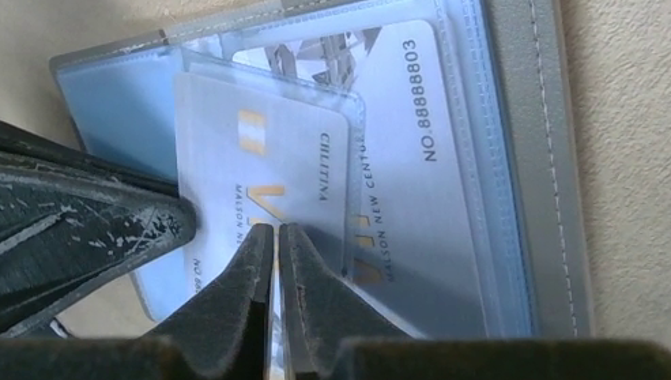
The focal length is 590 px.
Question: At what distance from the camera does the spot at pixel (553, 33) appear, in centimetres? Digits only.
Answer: 10.9

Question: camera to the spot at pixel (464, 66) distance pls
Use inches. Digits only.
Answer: 4.5

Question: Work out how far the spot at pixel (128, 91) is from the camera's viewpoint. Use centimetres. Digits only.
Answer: 16.6

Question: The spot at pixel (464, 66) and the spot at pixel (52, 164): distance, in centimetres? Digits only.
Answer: 11.1

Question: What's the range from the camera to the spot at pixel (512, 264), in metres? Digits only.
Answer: 0.126

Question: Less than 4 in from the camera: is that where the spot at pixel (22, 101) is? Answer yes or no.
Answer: No

